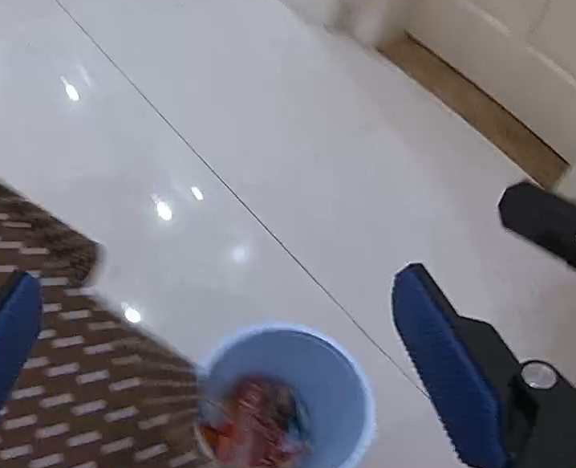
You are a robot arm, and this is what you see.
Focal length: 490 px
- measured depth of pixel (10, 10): 1.35 m
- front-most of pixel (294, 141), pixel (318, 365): pixel (318, 365)
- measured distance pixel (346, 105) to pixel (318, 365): 0.94 m
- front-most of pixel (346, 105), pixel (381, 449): pixel (381, 449)
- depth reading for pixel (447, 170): 1.38 m
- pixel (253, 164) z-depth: 1.21 m
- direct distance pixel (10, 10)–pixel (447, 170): 1.50 m
